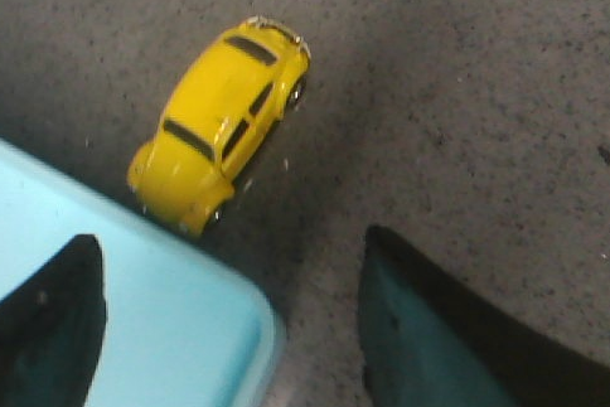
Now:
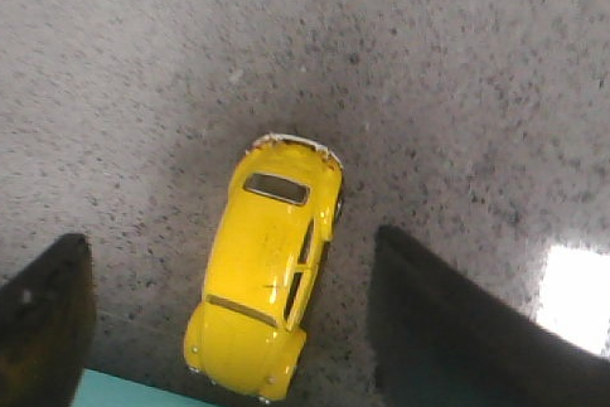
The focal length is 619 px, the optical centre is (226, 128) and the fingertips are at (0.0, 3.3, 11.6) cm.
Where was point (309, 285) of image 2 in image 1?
[251, 144]
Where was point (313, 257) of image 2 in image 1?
[262, 118]
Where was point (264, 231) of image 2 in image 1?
[229, 73]
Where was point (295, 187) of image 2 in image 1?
[266, 54]
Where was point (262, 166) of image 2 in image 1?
[244, 34]
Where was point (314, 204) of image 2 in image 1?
[277, 72]
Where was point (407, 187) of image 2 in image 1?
[358, 94]
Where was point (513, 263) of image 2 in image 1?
[426, 177]
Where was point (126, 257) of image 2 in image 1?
[103, 96]
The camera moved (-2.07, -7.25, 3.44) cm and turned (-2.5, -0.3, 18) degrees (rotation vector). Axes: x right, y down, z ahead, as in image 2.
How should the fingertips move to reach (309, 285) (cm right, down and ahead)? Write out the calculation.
In image 1: (251, 144)
Lens distortion: small
Without the rotation = (251, 144) rotated by (2.5, 0.3, -18) degrees = (254, 108)
Disparity in y = 108 - 285 = -177 px
Pixels from centre = 108 - 128 = -20 px
Depth = (focal length * move down - pixels from centre * move ahead) / disparity = (619 * (-7.25) - (-20) * 3.44) / (-177) = (-4487.75 - (-68.8)) / (-177) = -4418.95 / (-177) = 25.0 cm
Right of the camera = (x - centre x) * depth / focal length = (309 - 226) * 25.0 / 619 = 3.4 cm
Down from the camera = (y - centre y) * depth / focal length = (285 - 128) * 25.0 / 619 = 6.3 cm
Offset = (right, down, depth) - fingertips = (3.4, 6.3, 25.0) - (0.0, 3.3, 11.6) = (3.4, 3.0, 13.4) cm
Is that point where the fingertips would close? no
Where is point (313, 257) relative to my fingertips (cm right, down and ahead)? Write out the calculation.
In image 1: (262, 118)
Lens distortion: small
Without the rotation = (262, 118) rotated by (2.5, 0.3, -18) degrees = (256, 80)
Disparity in y = 80 - 257 = -177 px
Pixels from centre = 80 - 128 = -48 px
Depth = (focal length * move down - pixels from centre * move ahead) / disparity = (619 * (-7.25) - (-48) * 3.44) / (-177) = (-4487.75 - (-165.12)) / (-177) = -4322.63 / (-177) = 24.4 cm
Right of the camera = (x - centre x) * depth / focal length = (313 - 226) * 24.4 / 619 = 3.4 cm
Down from the camera = (y - centre y) * depth / focal length = (257 - 128) * 24.4 / 619 = 5.1 cm
Offset = (right, down, depth) - fingertips = (3.4, 5.1, 24.4) - (0.0, 3.3, 11.6) = (3.4, 1.8, 12.8) cm
Is that point where the fingertips would close? no
